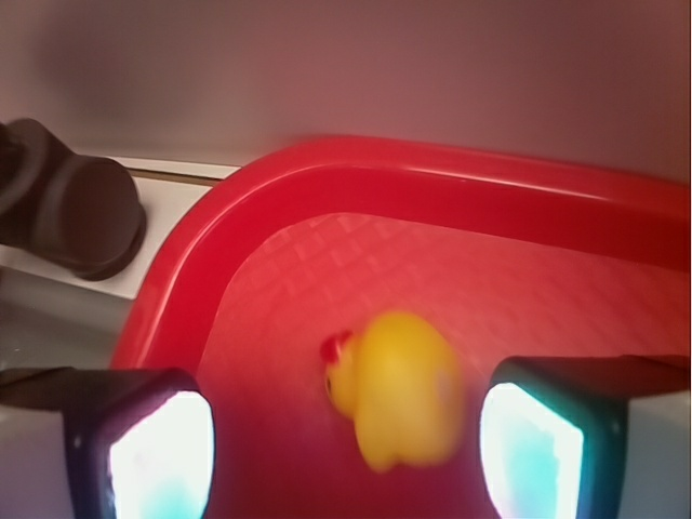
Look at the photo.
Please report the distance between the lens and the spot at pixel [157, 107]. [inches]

Its depth is about 4.7 in.

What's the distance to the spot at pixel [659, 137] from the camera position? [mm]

Roughly 85 mm.

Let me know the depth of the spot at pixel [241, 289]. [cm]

About 11.3 cm.

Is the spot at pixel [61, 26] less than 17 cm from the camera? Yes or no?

Yes.

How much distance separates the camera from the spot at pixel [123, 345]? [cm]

The depth is 9.5 cm.

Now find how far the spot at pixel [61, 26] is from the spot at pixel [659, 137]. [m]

It comes to 0.175 m.

